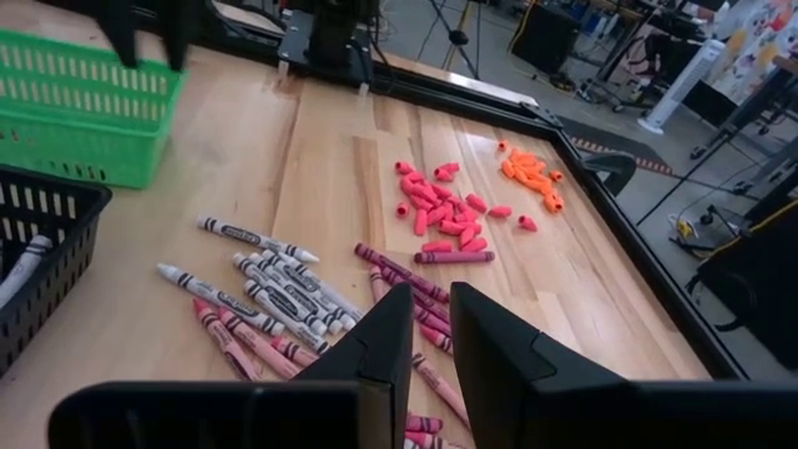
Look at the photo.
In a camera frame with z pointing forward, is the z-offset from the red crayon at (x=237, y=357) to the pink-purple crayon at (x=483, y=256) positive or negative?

Positive

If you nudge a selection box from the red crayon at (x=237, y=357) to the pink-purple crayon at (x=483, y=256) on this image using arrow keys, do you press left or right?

Right

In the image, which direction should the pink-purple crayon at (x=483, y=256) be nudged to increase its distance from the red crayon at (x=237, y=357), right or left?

Right

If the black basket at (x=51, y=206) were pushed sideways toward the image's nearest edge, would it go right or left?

Left

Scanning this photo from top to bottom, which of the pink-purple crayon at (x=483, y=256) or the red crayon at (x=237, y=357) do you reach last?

The red crayon

